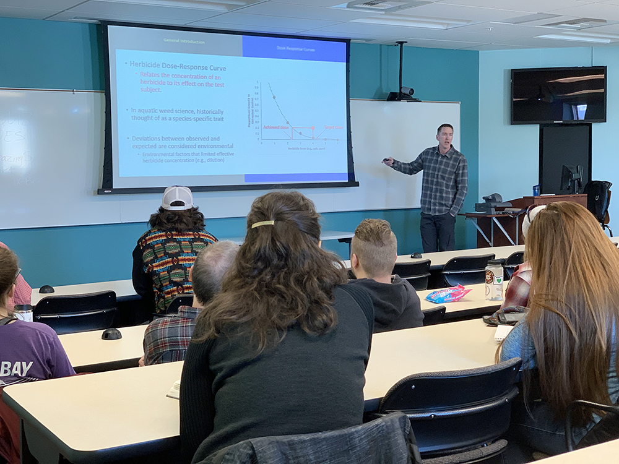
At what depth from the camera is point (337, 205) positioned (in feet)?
24.9

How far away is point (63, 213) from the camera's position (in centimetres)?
614

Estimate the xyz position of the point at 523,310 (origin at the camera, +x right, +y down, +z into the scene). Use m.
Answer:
(0.83, 0.30, 2.65)

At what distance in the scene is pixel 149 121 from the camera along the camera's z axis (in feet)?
20.7

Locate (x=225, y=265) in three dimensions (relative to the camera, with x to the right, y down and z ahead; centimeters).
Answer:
(-26, 10, 216)

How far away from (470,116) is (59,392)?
24.7 feet

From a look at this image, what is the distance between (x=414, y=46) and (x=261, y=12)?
8.50 ft

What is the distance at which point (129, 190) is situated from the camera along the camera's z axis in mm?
6301

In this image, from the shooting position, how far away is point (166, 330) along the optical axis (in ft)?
7.06

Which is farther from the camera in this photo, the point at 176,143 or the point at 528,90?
the point at 528,90

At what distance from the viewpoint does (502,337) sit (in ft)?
7.84

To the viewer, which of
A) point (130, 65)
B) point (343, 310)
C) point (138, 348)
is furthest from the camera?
point (130, 65)

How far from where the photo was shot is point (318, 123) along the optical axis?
7266 mm

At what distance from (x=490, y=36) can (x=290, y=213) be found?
6.67 meters

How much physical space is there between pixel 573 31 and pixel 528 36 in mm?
469

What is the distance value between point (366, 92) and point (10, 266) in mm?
5925

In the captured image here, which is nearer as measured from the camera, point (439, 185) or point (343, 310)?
point (343, 310)

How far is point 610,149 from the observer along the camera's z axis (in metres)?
9.01

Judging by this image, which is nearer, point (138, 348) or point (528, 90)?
point (138, 348)

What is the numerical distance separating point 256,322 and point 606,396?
116cm

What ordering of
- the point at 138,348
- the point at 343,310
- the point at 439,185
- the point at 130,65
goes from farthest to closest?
the point at 439,185 > the point at 130,65 > the point at 138,348 > the point at 343,310

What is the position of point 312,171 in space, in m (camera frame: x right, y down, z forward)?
(0.03, -0.64, 7.27)

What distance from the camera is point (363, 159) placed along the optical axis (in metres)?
7.78
